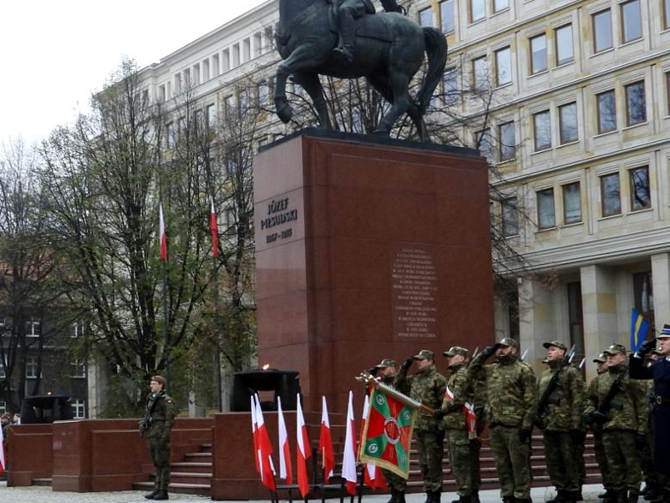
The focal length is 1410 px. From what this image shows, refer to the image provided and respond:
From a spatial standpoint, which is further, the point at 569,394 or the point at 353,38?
the point at 353,38

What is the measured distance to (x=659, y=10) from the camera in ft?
153

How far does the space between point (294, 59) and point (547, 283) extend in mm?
27820

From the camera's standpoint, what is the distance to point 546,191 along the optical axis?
51099 millimetres

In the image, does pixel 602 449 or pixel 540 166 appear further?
pixel 540 166

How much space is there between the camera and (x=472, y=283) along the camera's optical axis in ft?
63.4

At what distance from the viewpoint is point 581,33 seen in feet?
162

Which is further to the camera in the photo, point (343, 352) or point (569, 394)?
point (343, 352)

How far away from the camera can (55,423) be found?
2251 centimetres

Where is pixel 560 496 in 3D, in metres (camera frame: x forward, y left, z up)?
(14.39, -2.24, -2.46)

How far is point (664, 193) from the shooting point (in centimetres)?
4615

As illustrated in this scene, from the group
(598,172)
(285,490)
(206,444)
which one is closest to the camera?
(285,490)

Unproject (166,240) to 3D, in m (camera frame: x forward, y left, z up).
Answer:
(37.73, 4.56, 0.30)

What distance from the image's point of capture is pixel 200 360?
143 feet

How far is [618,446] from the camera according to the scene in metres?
13.8

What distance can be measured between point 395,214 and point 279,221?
1.55 metres

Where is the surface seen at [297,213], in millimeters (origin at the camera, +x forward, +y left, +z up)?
(18417, 494, 491)

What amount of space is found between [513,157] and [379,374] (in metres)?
37.2

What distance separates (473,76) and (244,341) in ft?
36.7

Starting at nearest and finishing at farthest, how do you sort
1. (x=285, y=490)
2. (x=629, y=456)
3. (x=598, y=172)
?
(x=629, y=456) → (x=285, y=490) → (x=598, y=172)

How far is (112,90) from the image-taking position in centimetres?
4345

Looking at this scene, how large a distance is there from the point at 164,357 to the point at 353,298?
21.3 metres

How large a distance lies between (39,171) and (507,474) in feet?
109
